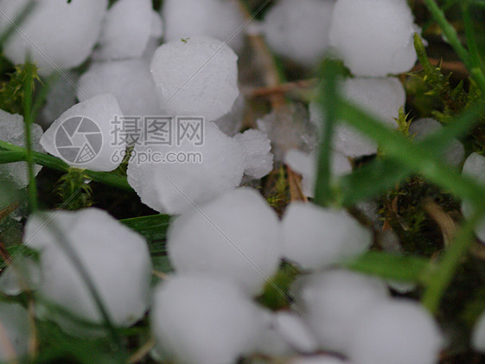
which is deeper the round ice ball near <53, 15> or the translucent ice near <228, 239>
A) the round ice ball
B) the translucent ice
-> A
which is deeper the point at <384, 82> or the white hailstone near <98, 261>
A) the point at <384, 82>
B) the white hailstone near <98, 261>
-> A
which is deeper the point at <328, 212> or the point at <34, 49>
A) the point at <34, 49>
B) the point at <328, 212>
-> A
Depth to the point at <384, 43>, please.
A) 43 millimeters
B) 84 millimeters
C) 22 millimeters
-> B
